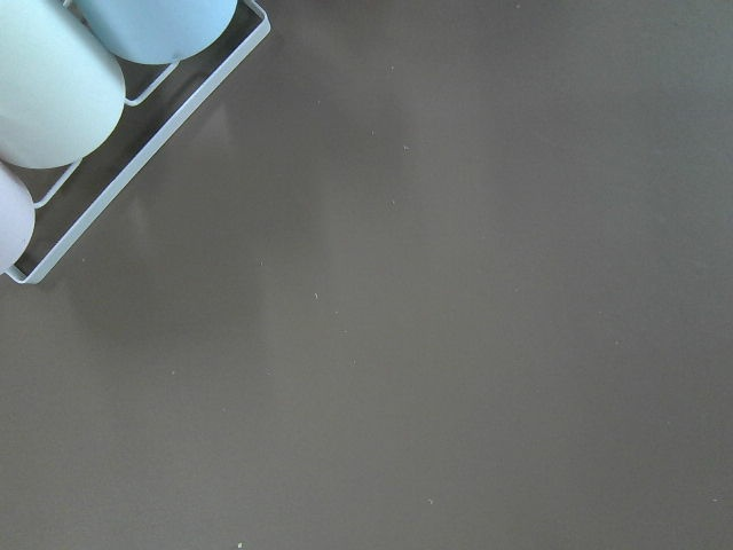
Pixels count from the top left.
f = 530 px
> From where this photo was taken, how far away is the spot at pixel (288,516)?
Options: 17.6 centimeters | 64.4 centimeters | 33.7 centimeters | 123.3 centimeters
33.7 centimeters
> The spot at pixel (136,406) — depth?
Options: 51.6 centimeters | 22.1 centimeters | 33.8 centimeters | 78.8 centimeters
33.8 centimeters
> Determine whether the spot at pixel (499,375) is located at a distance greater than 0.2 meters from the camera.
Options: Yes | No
Yes
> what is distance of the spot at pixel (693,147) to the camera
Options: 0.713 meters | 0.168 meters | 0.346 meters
0.346 meters
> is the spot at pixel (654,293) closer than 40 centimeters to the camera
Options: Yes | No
Yes
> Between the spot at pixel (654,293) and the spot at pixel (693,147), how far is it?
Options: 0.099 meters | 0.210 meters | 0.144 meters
0.099 meters
